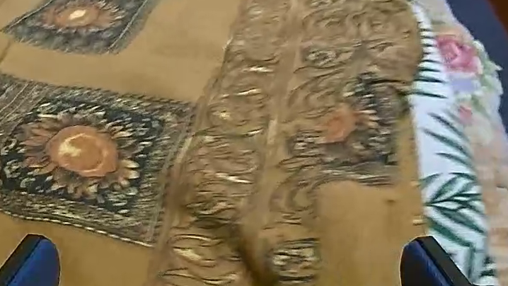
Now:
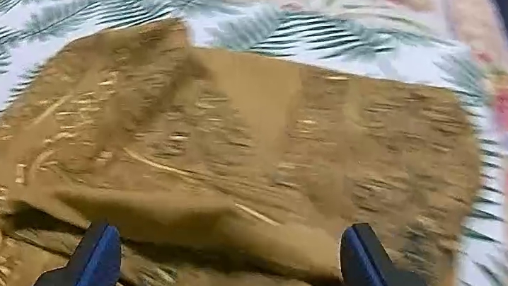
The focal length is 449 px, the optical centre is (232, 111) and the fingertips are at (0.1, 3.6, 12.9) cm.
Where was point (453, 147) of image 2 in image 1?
[393, 21]
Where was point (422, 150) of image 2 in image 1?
[364, 24]
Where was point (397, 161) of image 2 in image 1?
[341, 33]
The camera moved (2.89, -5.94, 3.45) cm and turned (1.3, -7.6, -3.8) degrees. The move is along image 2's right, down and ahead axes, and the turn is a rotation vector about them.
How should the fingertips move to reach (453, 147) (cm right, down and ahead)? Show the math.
Same point in image 1: (393, 21)
Lens distortion: too large to triangulate
Estimated depth ≈ 22.8 cm
Right of the camera ≈ 12.3 cm
Down from the camera ≈ 2.0 cm
Offset = (right, down, depth) - fingertips = (12.3, 2.0, 22.8) - (0.1, 3.6, 12.9) = (12.2, -1.6, 9.9) cm
Between the fingers? no
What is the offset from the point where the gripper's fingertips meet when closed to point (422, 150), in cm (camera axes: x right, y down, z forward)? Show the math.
Same point in image 1: (364, 24)
Lens distortion: significant, but it mostly cancels in the depth
Corrected for the turn = (364, 24) rotated by (-1.3, 7.6, 3.8) degrees = (437, 42)
Disparity in y = 42 - 150 = -108 px
Pixels from centre = 42 - 111 = -69 px
Depth = (focal length * move down - pixels from centre * move ahead) / disparity = (449 * (-5.94) - (-69) * 3.45) / (-108) = (-2667.06 - (-238.05)) / (-108) = -2429.01 / (-108) = 22.5 cm
Right of the camera ≈ 10.2 cm
Down from the camera ≈ 2.1 cm
Offset = (right, down, depth) - fingertips = (10.2, 2.1, 22.5) - (0.1, 3.6, 12.9) = (10.1, -1.5, 9.6) cm
Between the fingers? no
